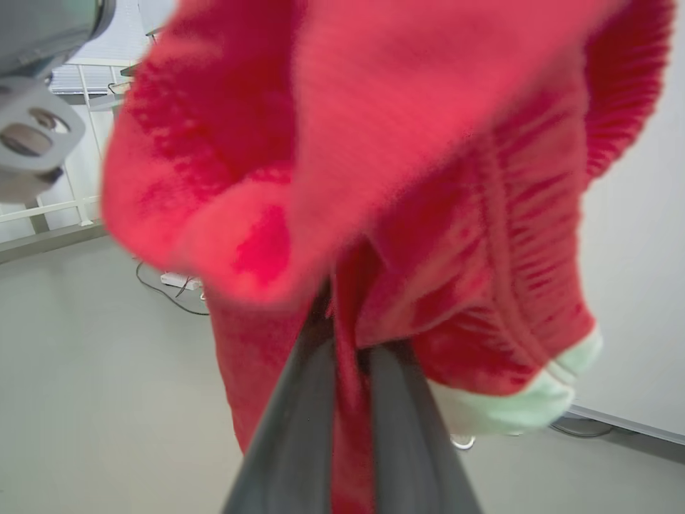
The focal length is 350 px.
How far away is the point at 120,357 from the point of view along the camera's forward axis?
1.091 metres

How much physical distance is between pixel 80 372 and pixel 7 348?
425 mm

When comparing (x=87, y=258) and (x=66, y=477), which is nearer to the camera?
(x=66, y=477)

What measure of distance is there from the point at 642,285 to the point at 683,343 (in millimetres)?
113

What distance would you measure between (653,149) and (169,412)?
3.537 feet

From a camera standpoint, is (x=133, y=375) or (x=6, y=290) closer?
(x=133, y=375)

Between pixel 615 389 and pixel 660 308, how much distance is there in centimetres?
17.5

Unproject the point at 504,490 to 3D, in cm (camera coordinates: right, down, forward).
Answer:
(28.2, 40.8, 58.6)

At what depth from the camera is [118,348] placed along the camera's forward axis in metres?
1.139

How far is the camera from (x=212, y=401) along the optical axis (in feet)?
2.842

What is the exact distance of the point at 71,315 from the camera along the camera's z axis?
1.389 meters

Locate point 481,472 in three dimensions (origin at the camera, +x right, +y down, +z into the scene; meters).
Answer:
(0.255, 0.396, 0.623)

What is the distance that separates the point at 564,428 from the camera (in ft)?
2.230

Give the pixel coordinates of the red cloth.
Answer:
(402, 142)

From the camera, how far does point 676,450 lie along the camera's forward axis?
60.2cm

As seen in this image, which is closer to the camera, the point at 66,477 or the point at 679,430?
the point at 679,430

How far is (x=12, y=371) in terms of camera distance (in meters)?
1.075

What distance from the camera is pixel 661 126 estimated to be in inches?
17.42
